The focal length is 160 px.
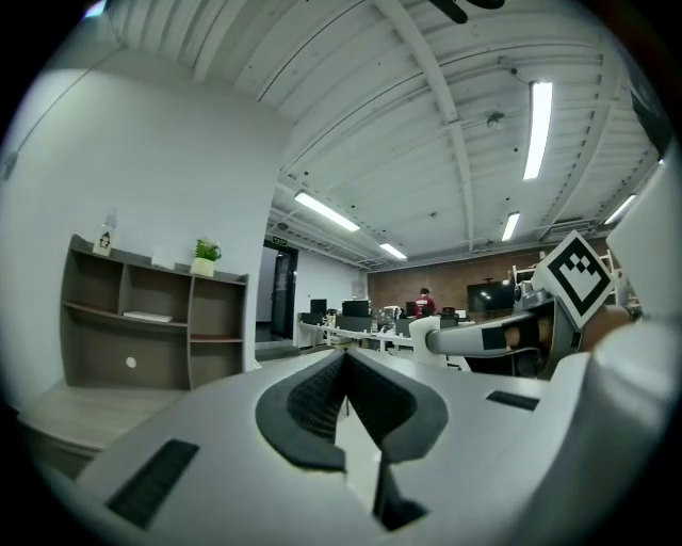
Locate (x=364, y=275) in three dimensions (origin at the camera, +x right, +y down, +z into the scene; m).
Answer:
(0.813, 0.150, 5.586)

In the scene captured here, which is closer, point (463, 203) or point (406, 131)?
point (406, 131)

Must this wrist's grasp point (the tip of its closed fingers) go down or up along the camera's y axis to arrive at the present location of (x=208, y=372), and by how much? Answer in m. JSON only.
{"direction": "down", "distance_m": 0.447}

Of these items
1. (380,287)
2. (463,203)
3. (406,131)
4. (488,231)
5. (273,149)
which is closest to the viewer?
(273,149)

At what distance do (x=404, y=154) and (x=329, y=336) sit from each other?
3104mm

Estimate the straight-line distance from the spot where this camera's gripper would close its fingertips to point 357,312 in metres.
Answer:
2.627

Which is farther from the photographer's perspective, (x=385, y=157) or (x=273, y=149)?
(x=385, y=157)

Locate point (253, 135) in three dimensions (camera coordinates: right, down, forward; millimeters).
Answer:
(-655, -1003, 889)

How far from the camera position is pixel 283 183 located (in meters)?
1.868

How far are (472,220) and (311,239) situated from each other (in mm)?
3456

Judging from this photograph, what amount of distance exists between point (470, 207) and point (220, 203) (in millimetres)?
3032

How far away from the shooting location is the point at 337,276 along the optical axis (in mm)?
4827

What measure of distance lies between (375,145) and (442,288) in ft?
13.669

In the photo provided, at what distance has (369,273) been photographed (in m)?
5.606

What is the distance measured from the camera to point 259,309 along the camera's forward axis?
3.752 metres

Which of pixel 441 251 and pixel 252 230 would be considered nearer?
pixel 252 230

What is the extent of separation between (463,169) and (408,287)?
386.0cm

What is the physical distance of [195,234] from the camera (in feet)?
2.079

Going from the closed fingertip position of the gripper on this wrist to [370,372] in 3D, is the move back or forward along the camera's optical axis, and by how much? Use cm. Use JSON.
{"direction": "back", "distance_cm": 2.8}

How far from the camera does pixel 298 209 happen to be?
241.1 cm

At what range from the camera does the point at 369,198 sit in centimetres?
239.4

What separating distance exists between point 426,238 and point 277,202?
3384 millimetres

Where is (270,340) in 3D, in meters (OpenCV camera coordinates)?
(-1.621, 1.572, 3.300)

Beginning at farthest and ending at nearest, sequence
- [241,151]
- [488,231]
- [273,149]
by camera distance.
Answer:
[488,231] → [273,149] → [241,151]

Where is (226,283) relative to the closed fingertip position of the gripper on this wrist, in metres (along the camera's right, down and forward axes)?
(-0.558, 0.003, 0.560)

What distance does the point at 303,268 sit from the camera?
13.218 feet

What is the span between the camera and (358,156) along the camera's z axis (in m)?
1.617
